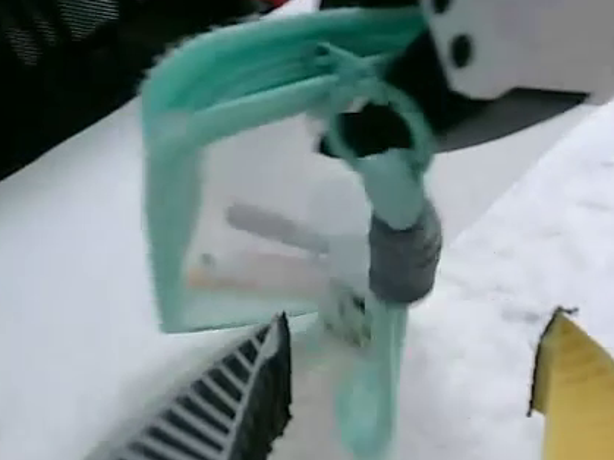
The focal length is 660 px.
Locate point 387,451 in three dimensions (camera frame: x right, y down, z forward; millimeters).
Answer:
(36, 98, 295)

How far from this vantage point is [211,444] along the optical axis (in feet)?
0.318

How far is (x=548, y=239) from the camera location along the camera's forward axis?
0.348 meters

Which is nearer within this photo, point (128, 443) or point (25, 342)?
point (128, 443)

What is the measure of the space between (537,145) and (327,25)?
0.291 m

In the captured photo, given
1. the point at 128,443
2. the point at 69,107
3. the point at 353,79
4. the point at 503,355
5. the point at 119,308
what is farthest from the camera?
the point at 69,107

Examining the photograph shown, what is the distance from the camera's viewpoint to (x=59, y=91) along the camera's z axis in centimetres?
64.6

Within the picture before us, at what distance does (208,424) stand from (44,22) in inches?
22.84

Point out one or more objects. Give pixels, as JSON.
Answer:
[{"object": "pouch", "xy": [243, 220]}]

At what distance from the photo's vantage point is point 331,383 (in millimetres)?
326

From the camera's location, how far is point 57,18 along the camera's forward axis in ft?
1.965

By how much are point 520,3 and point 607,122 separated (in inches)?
13.14

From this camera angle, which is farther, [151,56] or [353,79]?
[151,56]

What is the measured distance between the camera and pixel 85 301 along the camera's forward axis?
1.351 feet

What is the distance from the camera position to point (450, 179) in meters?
0.401

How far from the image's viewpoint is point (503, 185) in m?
0.384

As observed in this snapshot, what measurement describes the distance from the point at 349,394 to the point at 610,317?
0.419 feet

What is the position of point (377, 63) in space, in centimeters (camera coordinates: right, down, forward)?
(1.5, -3.6, 14.2)
